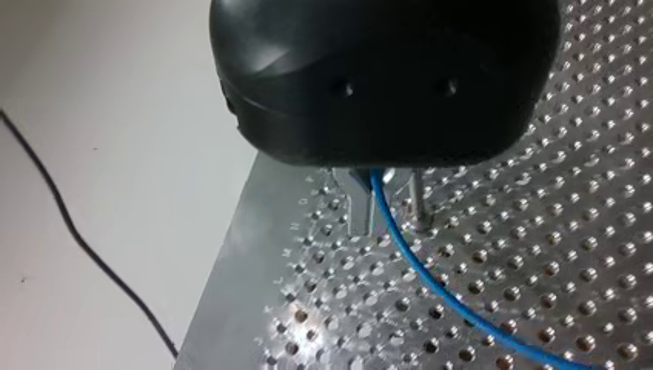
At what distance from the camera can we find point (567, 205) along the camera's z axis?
292 millimetres

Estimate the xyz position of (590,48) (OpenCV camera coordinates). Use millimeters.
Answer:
(191, -112, 347)

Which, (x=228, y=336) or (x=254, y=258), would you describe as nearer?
(x=228, y=336)

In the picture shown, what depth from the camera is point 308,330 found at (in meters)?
0.288

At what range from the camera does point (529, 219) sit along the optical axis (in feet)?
0.960

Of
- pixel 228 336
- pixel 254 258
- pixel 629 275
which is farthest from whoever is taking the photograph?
pixel 254 258

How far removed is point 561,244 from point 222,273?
21.6cm

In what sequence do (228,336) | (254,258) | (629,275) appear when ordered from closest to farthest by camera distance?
(629,275)
(228,336)
(254,258)

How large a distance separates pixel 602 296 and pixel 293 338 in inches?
7.04

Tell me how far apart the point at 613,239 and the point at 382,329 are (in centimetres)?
14.5

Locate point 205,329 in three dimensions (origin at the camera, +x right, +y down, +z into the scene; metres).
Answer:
(-0.081, 0.083, 0.301)

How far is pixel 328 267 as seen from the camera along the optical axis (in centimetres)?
30.6

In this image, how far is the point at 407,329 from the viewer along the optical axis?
0.904 ft

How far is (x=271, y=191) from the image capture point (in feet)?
1.125

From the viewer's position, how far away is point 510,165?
0.314 meters

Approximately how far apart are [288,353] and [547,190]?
0.192 metres

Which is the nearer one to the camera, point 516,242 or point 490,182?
point 516,242

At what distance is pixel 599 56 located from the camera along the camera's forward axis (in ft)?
1.124

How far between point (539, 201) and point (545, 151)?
3.9 centimetres

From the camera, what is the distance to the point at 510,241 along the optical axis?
0.947 ft

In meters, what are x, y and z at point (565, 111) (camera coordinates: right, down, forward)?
(0.162, -0.061, 0.326)

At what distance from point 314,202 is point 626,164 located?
20.2cm

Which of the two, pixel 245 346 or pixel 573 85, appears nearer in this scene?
pixel 245 346
